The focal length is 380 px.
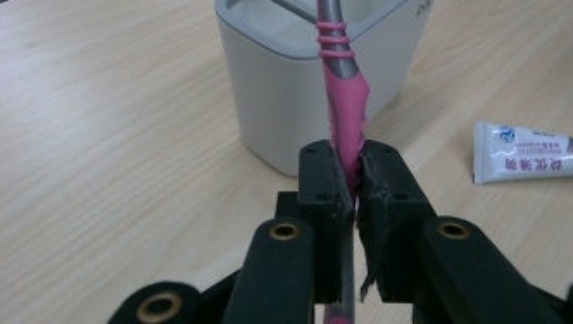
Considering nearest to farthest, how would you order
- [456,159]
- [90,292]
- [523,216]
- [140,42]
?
[90,292] < [523,216] < [456,159] < [140,42]

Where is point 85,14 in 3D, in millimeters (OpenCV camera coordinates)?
(-196, -145, 374)

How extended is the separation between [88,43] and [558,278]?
1.353ft

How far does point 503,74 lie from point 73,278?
372mm

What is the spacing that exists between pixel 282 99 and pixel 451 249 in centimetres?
14.8

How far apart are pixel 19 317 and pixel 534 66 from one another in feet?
1.441

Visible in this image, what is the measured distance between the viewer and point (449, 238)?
6.6cm

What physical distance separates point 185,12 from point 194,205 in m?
0.222

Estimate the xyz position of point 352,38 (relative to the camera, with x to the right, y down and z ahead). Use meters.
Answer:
(0.032, -0.060, 0.177)

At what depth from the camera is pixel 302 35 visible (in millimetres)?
230

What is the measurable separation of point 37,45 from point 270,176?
0.827ft

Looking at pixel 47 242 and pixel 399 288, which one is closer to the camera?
pixel 399 288

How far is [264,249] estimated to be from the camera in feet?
0.220

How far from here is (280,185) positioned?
0.263 metres

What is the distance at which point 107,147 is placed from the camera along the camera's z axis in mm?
281

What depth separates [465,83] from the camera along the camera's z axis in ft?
1.066

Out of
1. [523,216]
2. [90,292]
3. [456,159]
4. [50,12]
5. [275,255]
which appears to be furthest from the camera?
[50,12]

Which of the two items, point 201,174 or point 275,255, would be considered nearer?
point 275,255

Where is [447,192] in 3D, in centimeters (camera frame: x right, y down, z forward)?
(11.6, 2.2, 26.0)

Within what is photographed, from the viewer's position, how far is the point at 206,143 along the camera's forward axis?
0.283 m

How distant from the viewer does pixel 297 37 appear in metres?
0.230

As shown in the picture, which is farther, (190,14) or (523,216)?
(190,14)

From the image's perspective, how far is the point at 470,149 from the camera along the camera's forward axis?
0.282 m
